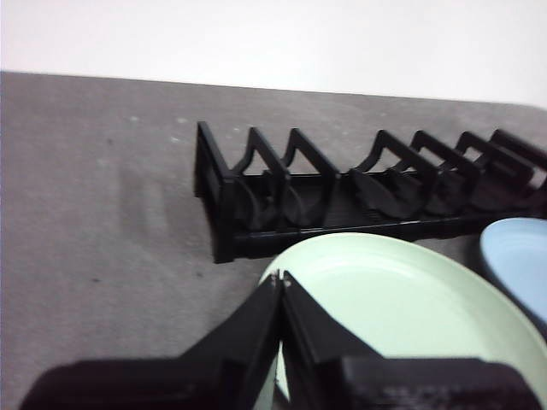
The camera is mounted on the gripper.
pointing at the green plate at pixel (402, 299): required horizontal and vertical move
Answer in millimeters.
right 101 mm / down 112 mm
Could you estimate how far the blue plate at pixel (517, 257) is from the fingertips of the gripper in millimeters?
~367 mm
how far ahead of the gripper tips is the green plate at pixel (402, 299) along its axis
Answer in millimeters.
~158 mm
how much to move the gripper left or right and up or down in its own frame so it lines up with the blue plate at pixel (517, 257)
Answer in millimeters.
right 246 mm / down 120 mm
